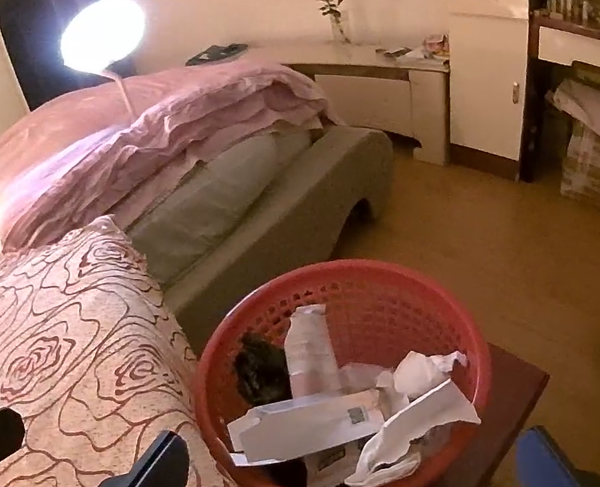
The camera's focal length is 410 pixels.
Question: Is the point at 330,203 at less than 180 cm from the camera? Write 1 for yes and 0 for no.
Answer: 1

Question: Who's farther from the camera here, the point at 210,275 or the point at 295,171?
Answer: The point at 295,171

Question: Can the camera see the white carton right now? Write 1 for yes and 0 for no.
Answer: 1

